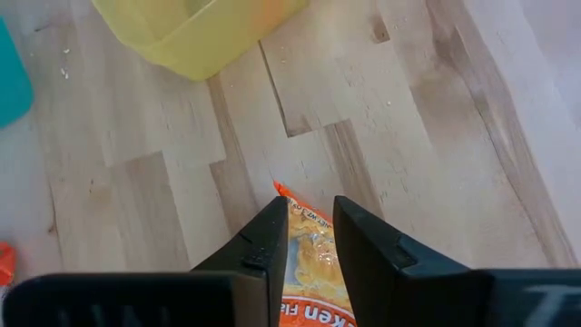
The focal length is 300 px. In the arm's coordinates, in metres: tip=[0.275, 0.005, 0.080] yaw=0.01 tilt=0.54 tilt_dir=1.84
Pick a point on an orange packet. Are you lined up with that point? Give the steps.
Orange packet: at (310, 273)
Going straight down, the gripper lands at: (324, 214)
Error right in the image ≈ -0.006 m
Error up in the image ≈ -0.031 m
Image right, in the arm's axes = (cos(yaw), sin(yaw)) = (cos(0.01), sin(0.01)) = (1.000, 0.010)
Image up, in the arm's axes = (-sin(yaw), cos(yaw)) = (-0.010, 1.000)
Move = error right · image right + error up · image up = -0.006 · (1.000, 0.010) + (-0.031) · (-0.010, 1.000) = (-0.006, -0.031) m
Target = tip + move = (0.275, 0.005) + (-0.006, -0.031) = (0.269, -0.026) m
Distance to move = √((-0.006)² + (-0.031)²) = 0.032 m
Lined up (within 0.02 m)? 0.032 ≥ 0.02, so no
